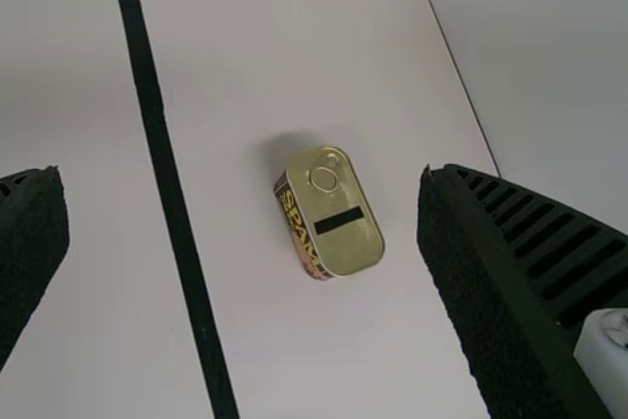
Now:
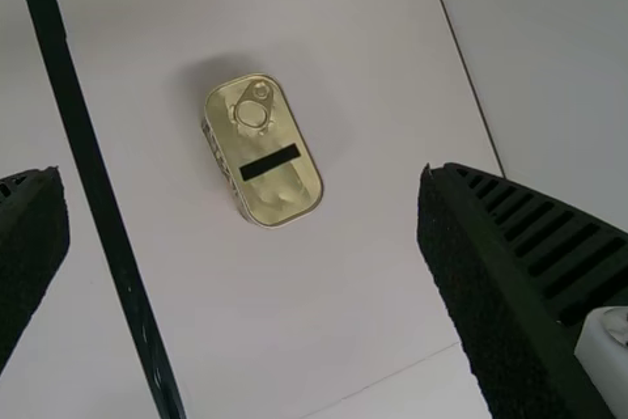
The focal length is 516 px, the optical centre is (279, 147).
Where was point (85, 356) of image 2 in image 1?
[161, 397]
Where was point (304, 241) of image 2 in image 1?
[360, 300]
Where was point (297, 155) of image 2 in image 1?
[361, 216]
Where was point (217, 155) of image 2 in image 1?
[291, 213]
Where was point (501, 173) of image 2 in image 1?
hidden
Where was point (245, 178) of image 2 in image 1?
[318, 232]
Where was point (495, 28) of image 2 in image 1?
[520, 122]
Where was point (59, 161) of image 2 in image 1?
[150, 213]
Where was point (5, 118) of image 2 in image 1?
[108, 172]
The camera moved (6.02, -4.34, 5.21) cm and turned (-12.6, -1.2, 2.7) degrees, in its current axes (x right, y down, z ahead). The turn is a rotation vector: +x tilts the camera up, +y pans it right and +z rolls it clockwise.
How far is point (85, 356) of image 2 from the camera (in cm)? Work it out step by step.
Same point in image 1: (161, 397)
Lens distortion: small
Corrected for the turn = (161, 397) rotated by (12.6, 1.2, -2.7) degrees = (189, 272)
Disparity in x = 189 - 85 = 104 px
Pixels from centre = 189 - 279 = -90 px
Depth = (focal length · move right - pixels from centre · move ahead) / disparity = (516 · 6.02 - (-90) · 5.21) / 104 = (3106.32 - (-468.9)) / 104 = 3575.22 / 104 = 34.4 cm
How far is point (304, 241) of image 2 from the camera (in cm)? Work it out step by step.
Same point in image 1: (360, 300)
Lens distortion: small
Corrected for the turn = (360, 300) rotated by (12.6, 1.2, -2.7) degrees = (372, 179)
Disparity in x = 372 - 304 = 68 px
Pixels from centre = 372 - 279 = 93 px
Depth = (focal length · move right - pixels from centre · move ahead) / disparity = (516 · 6.02 - 93 · 5.21) / 68 = (3106.32 - 484.53) / 68 = 2621.79 / 68 = 38.6 cm
